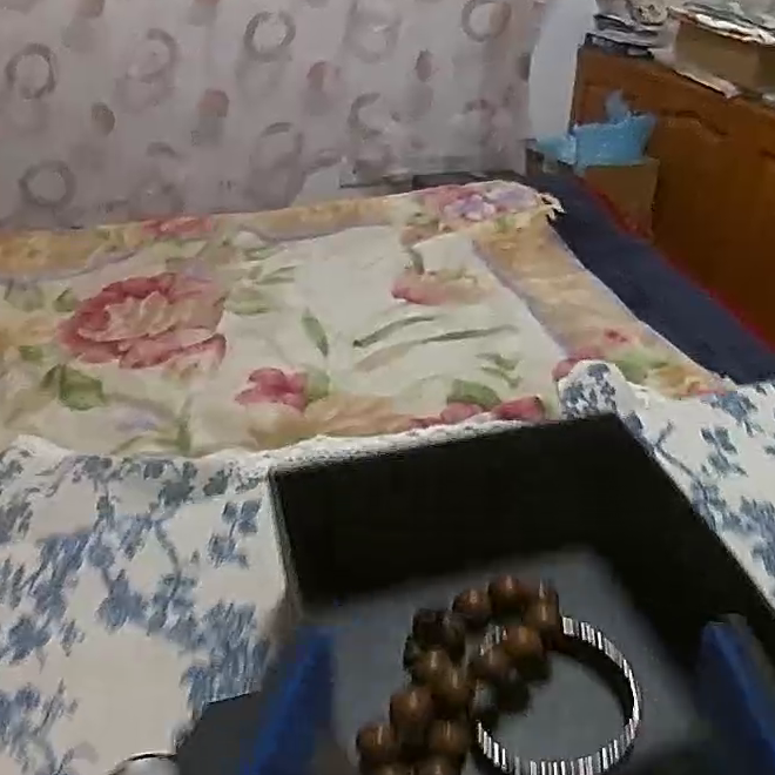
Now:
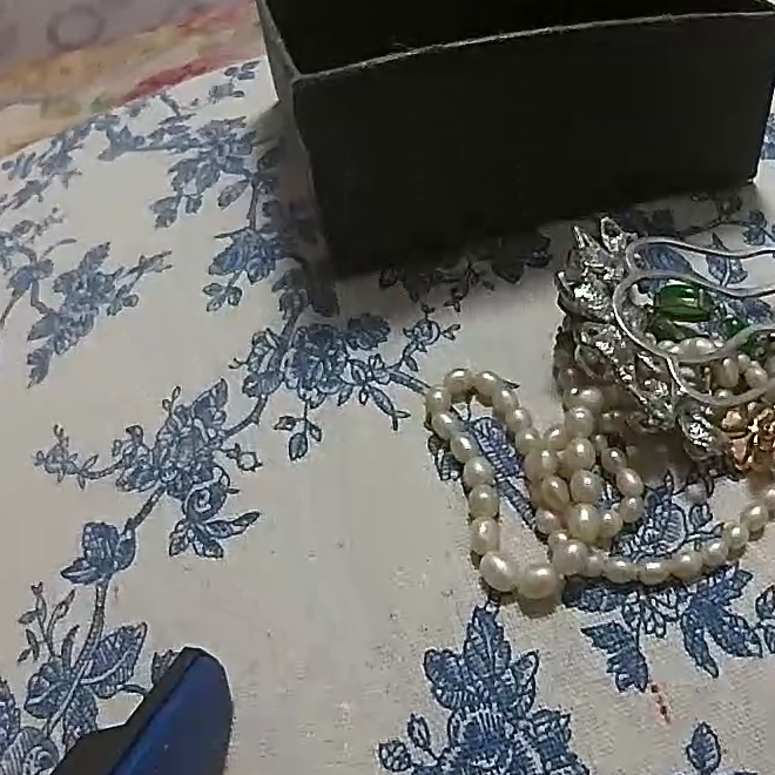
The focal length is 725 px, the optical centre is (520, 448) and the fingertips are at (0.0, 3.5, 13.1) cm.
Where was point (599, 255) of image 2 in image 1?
out of view
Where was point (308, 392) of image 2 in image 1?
out of view
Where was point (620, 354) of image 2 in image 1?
out of view
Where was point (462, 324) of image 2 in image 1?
out of view
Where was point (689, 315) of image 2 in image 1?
out of view
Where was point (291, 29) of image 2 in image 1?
[307, 543]
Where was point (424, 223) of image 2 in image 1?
out of view
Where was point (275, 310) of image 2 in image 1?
out of view
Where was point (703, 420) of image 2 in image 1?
out of view
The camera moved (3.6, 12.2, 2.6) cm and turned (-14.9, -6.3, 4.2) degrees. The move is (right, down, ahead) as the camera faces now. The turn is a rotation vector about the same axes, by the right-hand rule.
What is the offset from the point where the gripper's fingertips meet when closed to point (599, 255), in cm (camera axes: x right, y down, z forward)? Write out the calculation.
Same point in image 1: out of view, so can't triangulate
Estimated depth ≈ 15.4 cm
Right of the camera = (x - centre x) * depth / focal length = (599 - 520) * 15.4 / 725 = 1.7 cm
Down from the camera = (y - centre y) * depth / focal length = (255 - 448) * 15.4 / 725 = -4.1 cm
From the fingertips = (right, down, depth) - fingertips = (1.7, -4.1, 15.4) - (0.0, 3.5, 13.1) = (1.7, -7.6, 2.3) cm
Between the fingers? no
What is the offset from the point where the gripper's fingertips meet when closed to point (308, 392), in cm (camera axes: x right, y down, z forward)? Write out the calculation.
Same point in image 1: out of view, so can't triangulate
Estimated depth ≈ 15.3 cm
Right of the camera = (x - centre x) * depth / focal length = (308 - 520) * 15.3 / 725 = -4.5 cm
Down from the camera = (y - centre y) * depth / focal length = (392 - 448) * 15.3 / 725 = -1.2 cm
From the fingertips = (right, down, depth) - fingertips = (-4.5, -1.2, 15.3) - (0.0, 3.5, 13.1) = (-4.5, -4.7, 2.2) cm
Between the fingers? no
